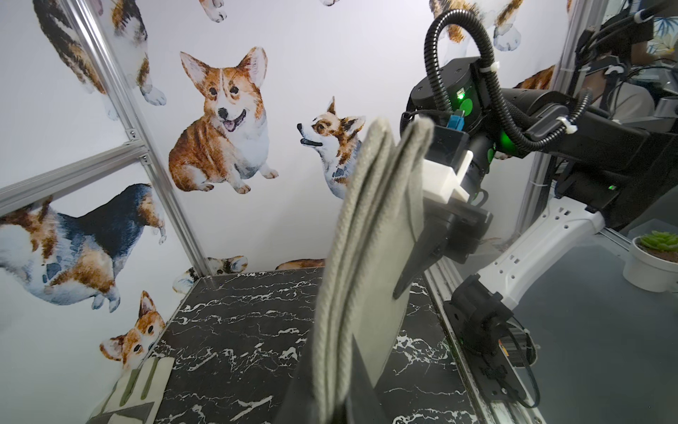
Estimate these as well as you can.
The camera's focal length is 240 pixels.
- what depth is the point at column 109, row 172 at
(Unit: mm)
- around 561 mm
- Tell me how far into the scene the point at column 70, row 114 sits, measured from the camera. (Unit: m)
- around 0.493 m
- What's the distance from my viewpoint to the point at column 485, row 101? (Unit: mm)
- around 249 mm
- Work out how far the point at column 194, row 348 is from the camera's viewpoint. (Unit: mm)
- around 577 mm
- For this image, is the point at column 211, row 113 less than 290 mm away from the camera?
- no
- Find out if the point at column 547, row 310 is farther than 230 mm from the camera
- yes
